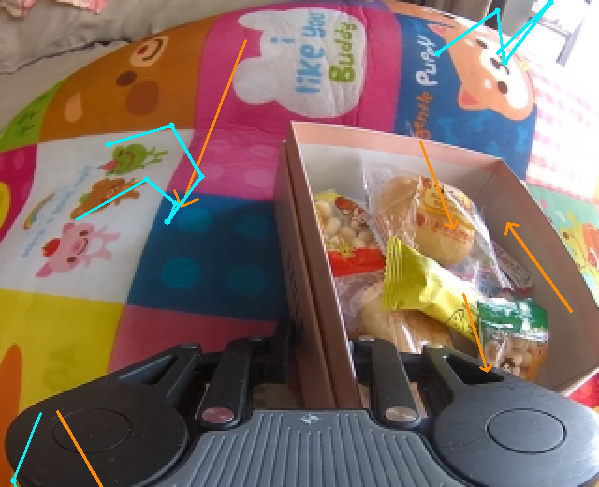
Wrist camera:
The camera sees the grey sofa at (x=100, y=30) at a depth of 24.5 inches.
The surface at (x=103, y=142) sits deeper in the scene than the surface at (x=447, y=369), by 7.4 inches.
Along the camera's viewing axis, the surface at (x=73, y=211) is 8.3 inches out.
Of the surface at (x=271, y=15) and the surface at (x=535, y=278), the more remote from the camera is the surface at (x=271, y=15).
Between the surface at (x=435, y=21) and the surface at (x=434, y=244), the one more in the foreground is the surface at (x=434, y=244).
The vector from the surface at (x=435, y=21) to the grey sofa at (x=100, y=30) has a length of 36.2 inches.
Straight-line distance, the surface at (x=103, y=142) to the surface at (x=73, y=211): 3.6 inches.
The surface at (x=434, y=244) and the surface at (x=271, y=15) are 11.2 inches apart.
